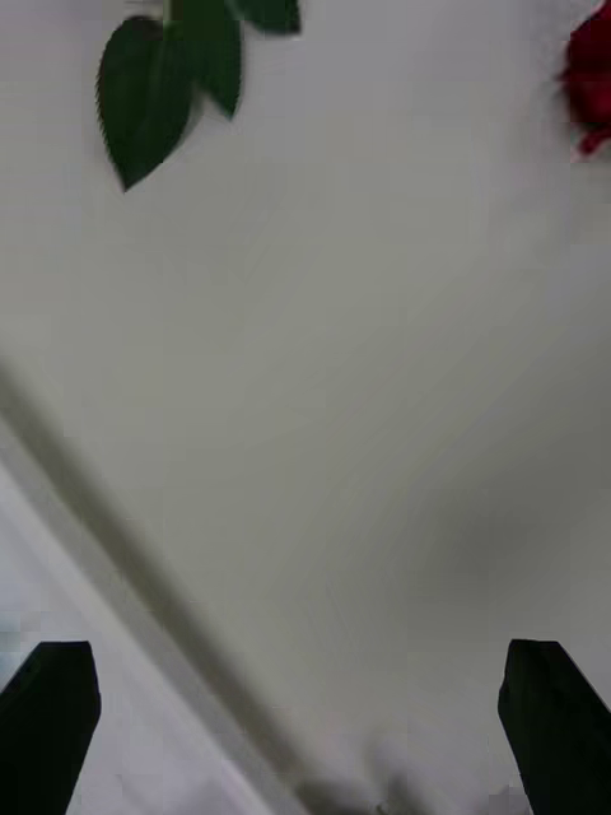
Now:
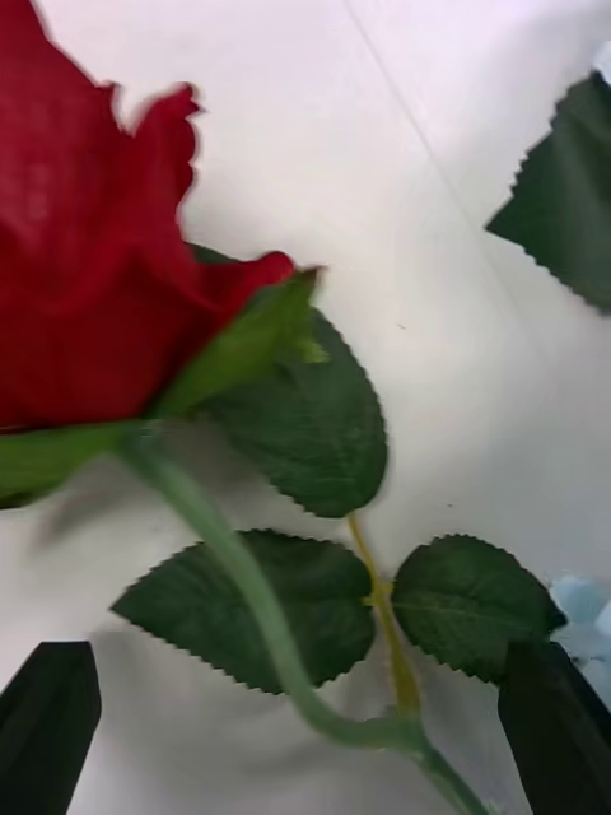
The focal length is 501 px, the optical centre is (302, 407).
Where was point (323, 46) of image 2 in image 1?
out of view
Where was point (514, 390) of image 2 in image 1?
out of view
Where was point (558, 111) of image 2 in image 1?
out of view
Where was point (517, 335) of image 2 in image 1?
out of view
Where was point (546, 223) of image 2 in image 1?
out of view
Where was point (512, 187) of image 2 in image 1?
out of view
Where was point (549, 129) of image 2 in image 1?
out of view
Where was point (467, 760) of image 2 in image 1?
out of view
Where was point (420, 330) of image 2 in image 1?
out of view
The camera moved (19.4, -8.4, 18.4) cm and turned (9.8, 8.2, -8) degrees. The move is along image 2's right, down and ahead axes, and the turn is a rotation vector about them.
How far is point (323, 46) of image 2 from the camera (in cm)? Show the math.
Same point in image 1: out of view, so can't triangulate
Estimated depth ≈ 13.0 cm
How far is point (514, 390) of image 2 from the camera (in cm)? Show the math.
Same point in image 1: out of view, so can't triangulate
Estimated depth ≈ 13.4 cm
